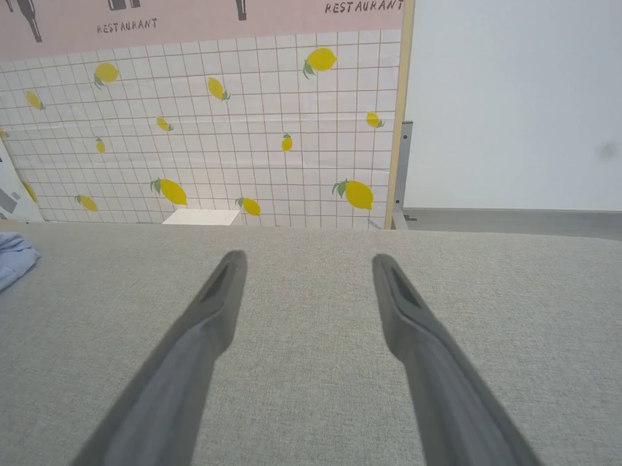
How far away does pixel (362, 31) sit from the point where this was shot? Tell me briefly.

Approximately 67.8 cm.

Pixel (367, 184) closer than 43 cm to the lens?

no

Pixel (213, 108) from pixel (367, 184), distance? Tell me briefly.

Around 44.3 cm, point to point.

